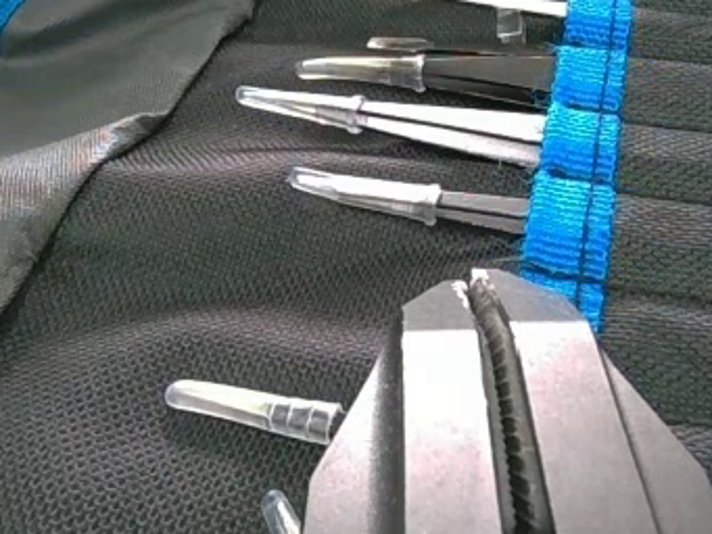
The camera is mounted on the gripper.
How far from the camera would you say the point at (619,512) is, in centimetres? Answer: 6.1 cm
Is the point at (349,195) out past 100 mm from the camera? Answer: Yes
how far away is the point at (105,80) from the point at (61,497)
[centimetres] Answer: 9.4 cm
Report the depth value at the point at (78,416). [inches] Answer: 4.5 in
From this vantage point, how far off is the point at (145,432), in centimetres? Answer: 11.2 cm
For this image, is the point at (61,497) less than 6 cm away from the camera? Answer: No
